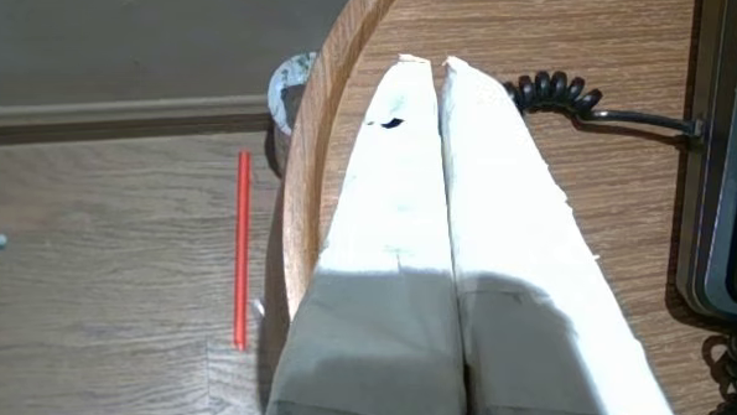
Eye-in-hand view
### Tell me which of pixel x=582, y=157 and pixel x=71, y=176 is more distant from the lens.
Pixel x=71, y=176.

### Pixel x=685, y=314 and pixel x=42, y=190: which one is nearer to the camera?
Pixel x=685, y=314.

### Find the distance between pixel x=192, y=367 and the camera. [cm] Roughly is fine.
Around 88 centimeters.

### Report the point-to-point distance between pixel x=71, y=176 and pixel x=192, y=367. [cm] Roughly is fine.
Around 26 centimeters.

